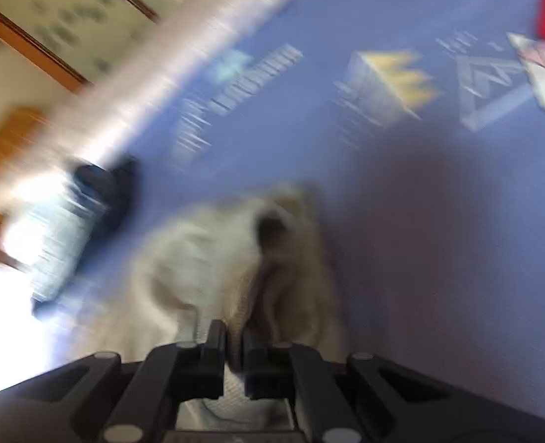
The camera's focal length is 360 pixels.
1. How much further from the lens than the spot at x=156, y=125 is the spot at x=6, y=251?
A. 0.564 m
B. 0.937 m
C. 0.204 m
D. 0.339 m
C
2. Verify: the spot at x=200, y=203 has smaller depth from the camera than the spot at x=417, y=117.
A. No
B. Yes
A
3. Identify the one closer to the camera: the spot at x=525, y=141 or the spot at x=192, y=109.
A. the spot at x=525, y=141
B. the spot at x=192, y=109
A
4. Work out how far the spot at x=447, y=41 is from the camera's viewpoint.
A. 0.343 m
B. 0.212 m
A
5. Estimate how far the spot at x=192, y=109 lies from the spot at x=447, y=41 in the physical scene.
A. 0.537 m
B. 0.773 m
A
